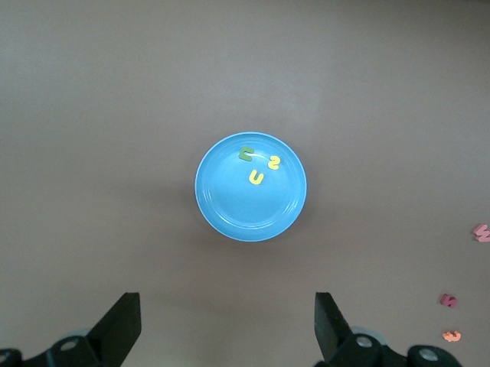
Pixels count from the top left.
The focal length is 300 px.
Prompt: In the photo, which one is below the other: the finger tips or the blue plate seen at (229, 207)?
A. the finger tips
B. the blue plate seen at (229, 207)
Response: A.

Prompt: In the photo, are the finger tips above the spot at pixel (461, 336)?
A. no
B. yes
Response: B.

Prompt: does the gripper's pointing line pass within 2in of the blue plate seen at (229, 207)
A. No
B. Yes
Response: B.

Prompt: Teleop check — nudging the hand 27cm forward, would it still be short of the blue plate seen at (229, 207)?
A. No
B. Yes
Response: B.

